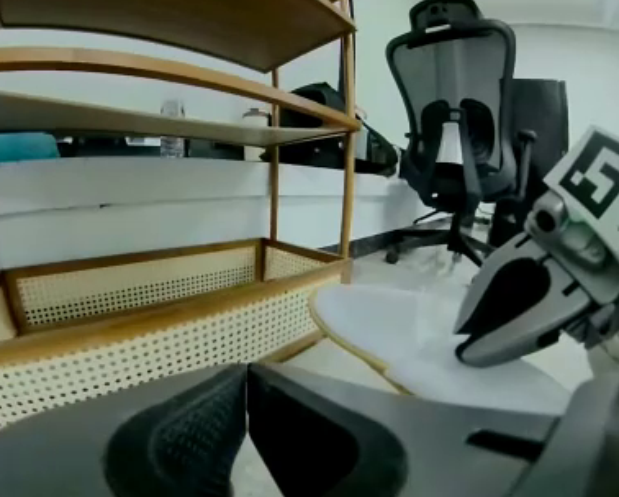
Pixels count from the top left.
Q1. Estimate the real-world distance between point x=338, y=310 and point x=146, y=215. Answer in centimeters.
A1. 43.4 cm

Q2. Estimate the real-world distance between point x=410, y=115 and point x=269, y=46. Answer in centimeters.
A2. 81.0 cm

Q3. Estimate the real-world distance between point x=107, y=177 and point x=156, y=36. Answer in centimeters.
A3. 32.3 cm

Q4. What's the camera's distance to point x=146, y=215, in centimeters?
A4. 44.3 cm

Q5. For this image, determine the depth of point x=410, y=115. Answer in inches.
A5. 41.3 in

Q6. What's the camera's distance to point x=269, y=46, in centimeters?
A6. 46.3 cm

